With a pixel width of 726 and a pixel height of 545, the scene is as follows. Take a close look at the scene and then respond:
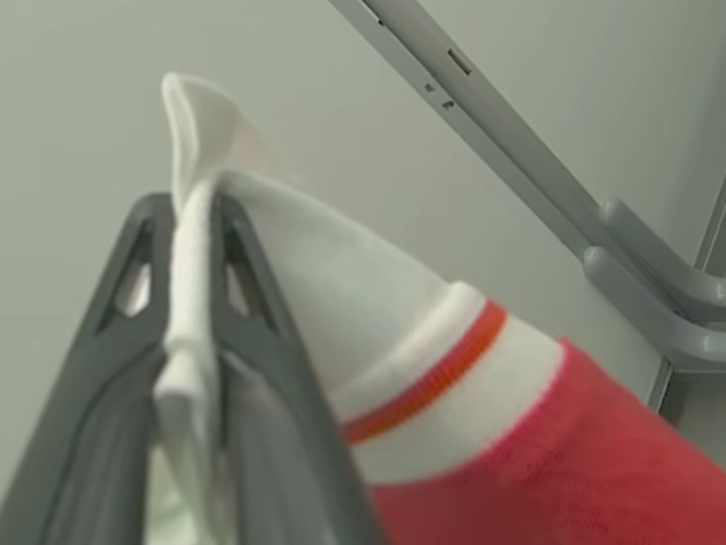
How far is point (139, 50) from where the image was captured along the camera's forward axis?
575 millimetres

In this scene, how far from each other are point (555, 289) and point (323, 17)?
377 millimetres

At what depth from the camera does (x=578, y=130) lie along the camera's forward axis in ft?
3.02

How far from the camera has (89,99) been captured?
544 millimetres

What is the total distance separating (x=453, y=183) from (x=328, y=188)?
0.513 feet

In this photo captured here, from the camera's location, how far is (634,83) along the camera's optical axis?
39.03 inches

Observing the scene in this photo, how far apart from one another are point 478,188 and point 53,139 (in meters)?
0.45

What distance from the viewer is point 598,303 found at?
0.91 meters

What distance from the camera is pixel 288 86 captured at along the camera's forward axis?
0.68 meters

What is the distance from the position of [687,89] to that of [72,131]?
821mm

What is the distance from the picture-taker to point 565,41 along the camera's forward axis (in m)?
0.92

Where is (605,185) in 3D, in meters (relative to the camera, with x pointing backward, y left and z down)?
(-0.942, -0.266, -0.103)

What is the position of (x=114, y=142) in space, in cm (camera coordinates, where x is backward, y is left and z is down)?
(-55.5, 18.7, -9.9)

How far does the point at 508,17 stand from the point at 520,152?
5.87 inches

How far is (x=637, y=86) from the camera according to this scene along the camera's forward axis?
3.263 ft

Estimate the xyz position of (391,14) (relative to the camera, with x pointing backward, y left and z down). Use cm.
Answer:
(-77.9, -3.1, -26.3)

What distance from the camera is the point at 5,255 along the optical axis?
0.50m
